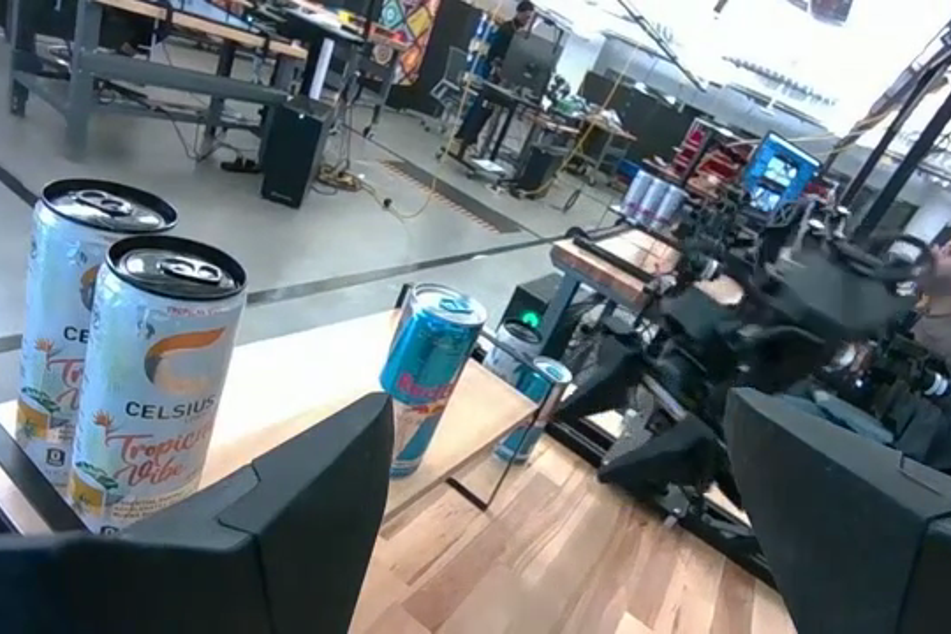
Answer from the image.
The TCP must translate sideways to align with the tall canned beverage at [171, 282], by 145 mm to the left.
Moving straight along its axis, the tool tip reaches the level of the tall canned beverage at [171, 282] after 124 mm.
